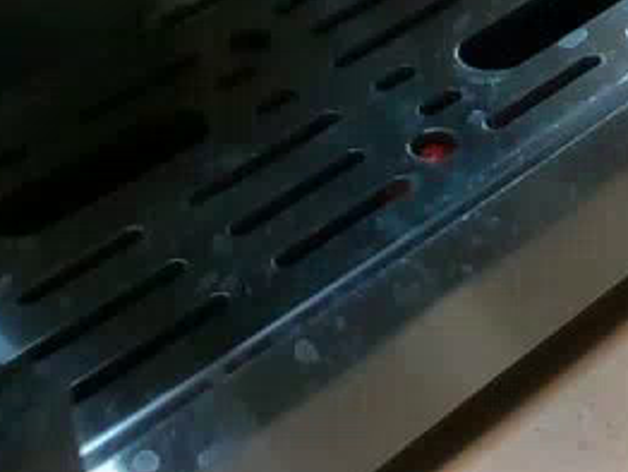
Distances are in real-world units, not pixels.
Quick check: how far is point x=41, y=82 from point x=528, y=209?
12.6 centimetres
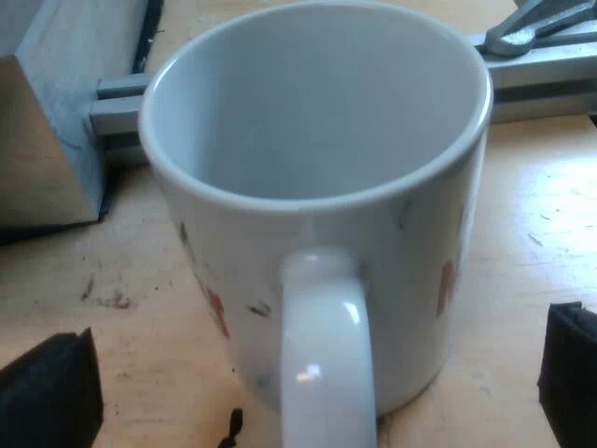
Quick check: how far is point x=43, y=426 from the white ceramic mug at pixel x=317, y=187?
12.7 centimetres
